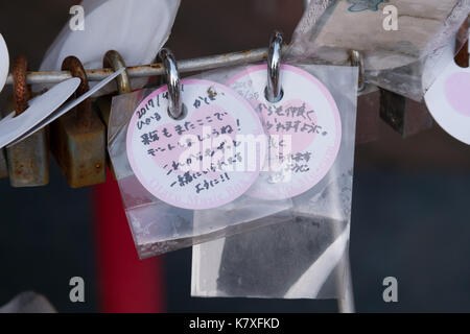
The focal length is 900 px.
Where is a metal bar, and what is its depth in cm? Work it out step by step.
Pixel: (155, 67)
Edge pixels: (6, 81), (265, 56)
Size in the image = √((265 - 6)² + (81 - 56)²) = 260 px
Real size ≈ 11.5 cm
Distance = focal length × real size / size in the image = 900 × 11.5 / 260 = 39.8 cm
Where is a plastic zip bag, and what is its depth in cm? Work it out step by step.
Pixel: (298, 238)
Edge pixels: (252, 296), (356, 69)
Size in the image = √((356 - 252)² + (296 - 69)²) = 250 px
Real size ≈ 11.8 cm
Distance = focal length × real size / size in the image = 900 × 11.8 / 250 = 42.5 cm
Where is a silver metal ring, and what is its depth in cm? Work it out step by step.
Pixel: (274, 67)
Edge pixels: (273, 101), (276, 31)
Size in the image = √((276 - 273)² + (101 - 31)²) = 70 px
Real size ≈ 3.0 cm
Distance = focal length × real size / size in the image = 900 × 3.0 / 70 = 38.6 cm
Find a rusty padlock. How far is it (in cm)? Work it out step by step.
Pixel: (79, 137)
Edge pixels: (74, 56), (83, 186)
Size in the image = √((83 - 74)² + (186 - 56)²) = 130 px
Real size ≈ 5.8 cm
Distance = focal length × real size / size in the image = 900 × 5.8 / 130 = 40.2 cm
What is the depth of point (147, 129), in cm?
38.6
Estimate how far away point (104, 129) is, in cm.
39.8
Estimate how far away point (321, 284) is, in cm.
42.4
